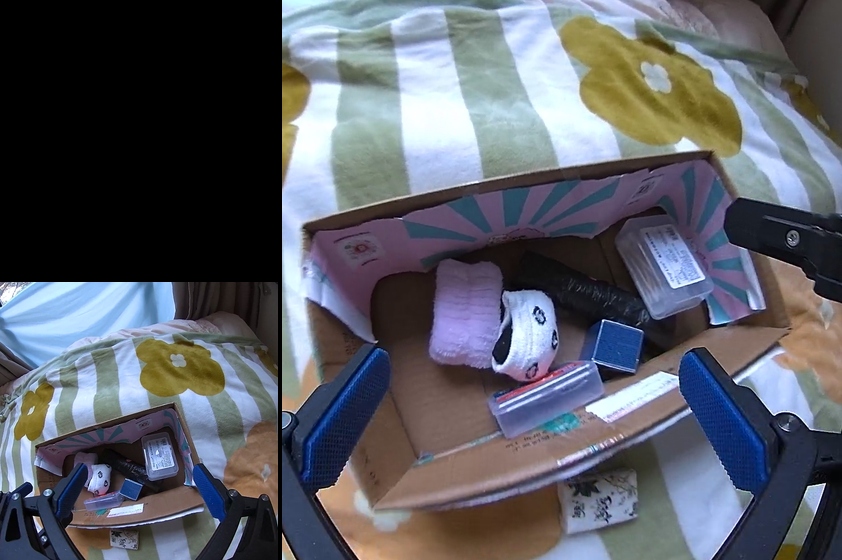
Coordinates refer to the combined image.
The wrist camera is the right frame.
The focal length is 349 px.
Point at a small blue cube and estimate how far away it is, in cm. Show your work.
Location: (614, 345)
Edges: (607, 369), (620, 323)
Span in pixels = sqrt((620 - 607)**2 + (369 - 323)**2) = 48 px
True span ~ 3.7 cm
Depth = focal length * true span / span in pixels = 349 * 3.7 / 48 = 26.9 cm
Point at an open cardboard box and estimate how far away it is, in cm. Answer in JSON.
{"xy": [591, 445], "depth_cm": 17.0}
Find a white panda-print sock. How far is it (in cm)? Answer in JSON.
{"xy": [528, 336], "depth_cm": 23.4}
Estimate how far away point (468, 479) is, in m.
0.160
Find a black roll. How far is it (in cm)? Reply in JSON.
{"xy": [591, 294], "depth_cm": 27.8}
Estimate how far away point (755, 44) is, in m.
0.540
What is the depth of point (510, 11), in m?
0.393
